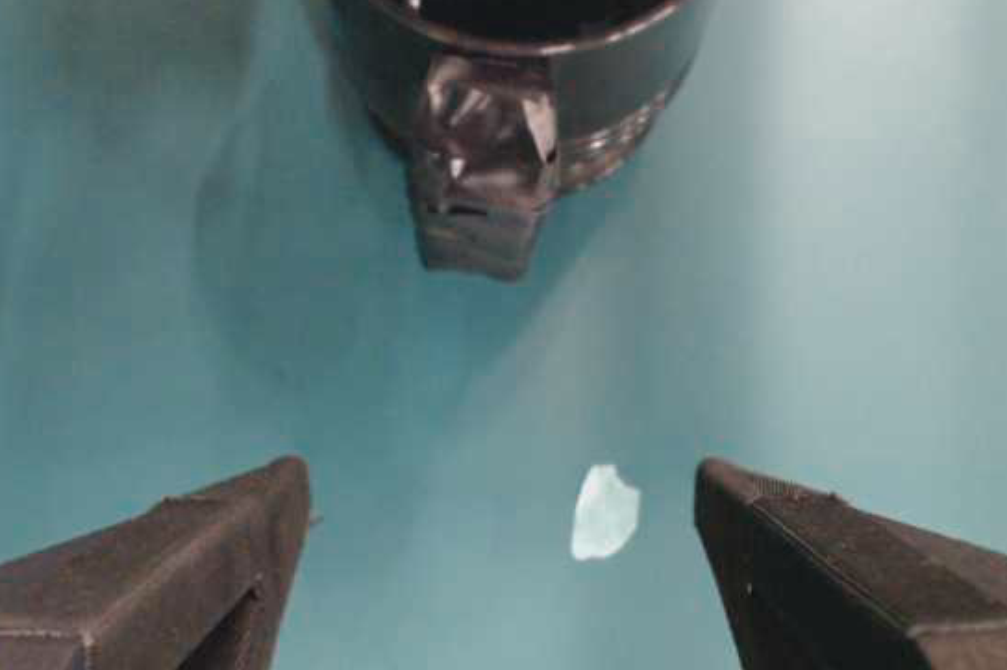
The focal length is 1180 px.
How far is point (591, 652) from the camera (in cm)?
22.3
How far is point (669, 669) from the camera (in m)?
0.224
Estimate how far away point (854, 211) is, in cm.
24.2
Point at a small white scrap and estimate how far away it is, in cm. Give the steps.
Pixel: (602, 511)
Endpoints: (601, 560), (612, 463)
Apparent span = sqrt((612 - 601)^2 + (560 - 463)^2) = 98 px
Physical span: about 1.9 cm
Distance = focal length * physical span / apparent span = 1180 * 1.9 / 98 = 22.9 cm
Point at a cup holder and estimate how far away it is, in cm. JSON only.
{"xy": [511, 67], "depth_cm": 17.0}
